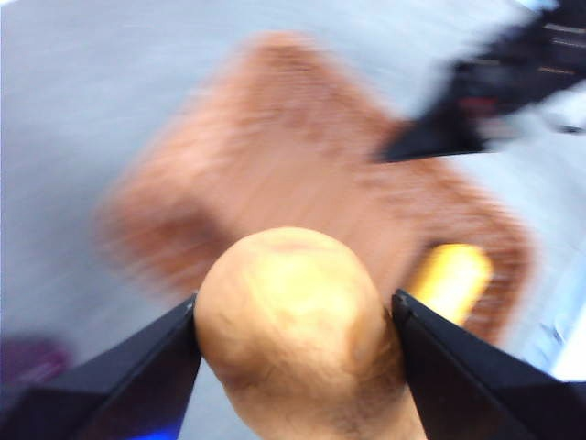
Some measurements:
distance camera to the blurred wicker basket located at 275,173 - 40.4 centimeters
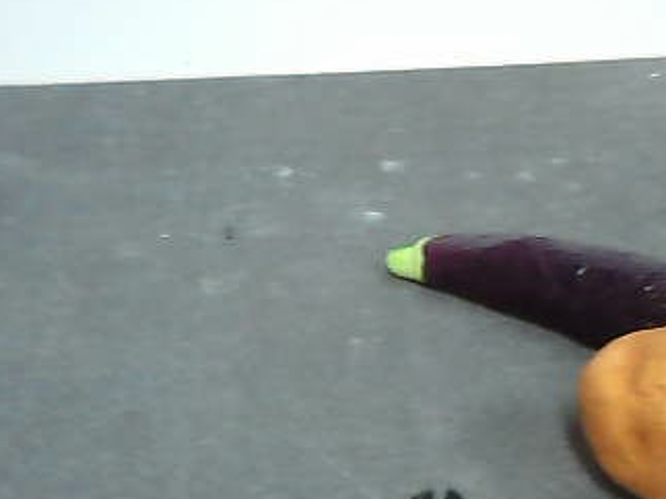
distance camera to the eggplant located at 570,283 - 37.9 centimeters
